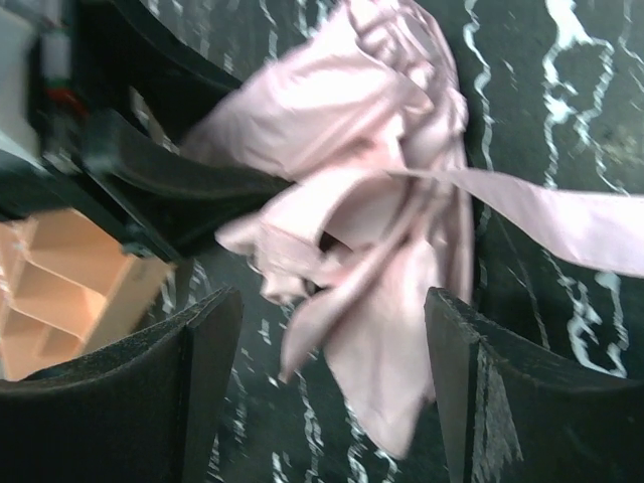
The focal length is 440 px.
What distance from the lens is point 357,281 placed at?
0.583 feet

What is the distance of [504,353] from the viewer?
8.4 centimetres

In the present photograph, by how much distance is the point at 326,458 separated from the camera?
271mm

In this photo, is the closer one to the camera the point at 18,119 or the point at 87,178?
the point at 18,119

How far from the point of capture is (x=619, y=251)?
0.504ft

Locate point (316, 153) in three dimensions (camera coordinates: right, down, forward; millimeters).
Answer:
(-2, -38, 191)

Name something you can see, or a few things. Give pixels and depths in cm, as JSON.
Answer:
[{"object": "pink strip", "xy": [631, 236], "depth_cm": 15.1}]

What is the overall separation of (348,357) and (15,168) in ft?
0.490

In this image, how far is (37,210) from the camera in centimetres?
19.2

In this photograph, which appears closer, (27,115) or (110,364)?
(110,364)

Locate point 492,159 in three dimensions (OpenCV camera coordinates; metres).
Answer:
(0.075, -0.036, 0.187)

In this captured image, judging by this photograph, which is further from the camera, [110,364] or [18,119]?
[18,119]

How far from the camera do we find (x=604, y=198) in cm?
15.7

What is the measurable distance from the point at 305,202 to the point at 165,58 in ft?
0.293

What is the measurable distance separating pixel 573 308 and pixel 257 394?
226 millimetres

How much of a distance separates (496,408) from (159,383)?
65 millimetres

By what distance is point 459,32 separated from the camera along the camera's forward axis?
194mm

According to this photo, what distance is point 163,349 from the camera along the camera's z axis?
9.3cm
